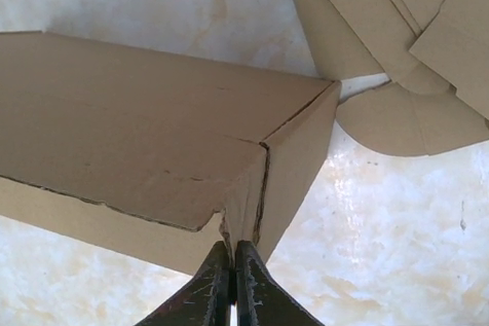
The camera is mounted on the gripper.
The side offset from the fingertips to the box at (68,121) works out to 6.7cm left.
Projected onto the approach axis, the distance from the fingertips to the box at (68,121) comes to 5.4cm.
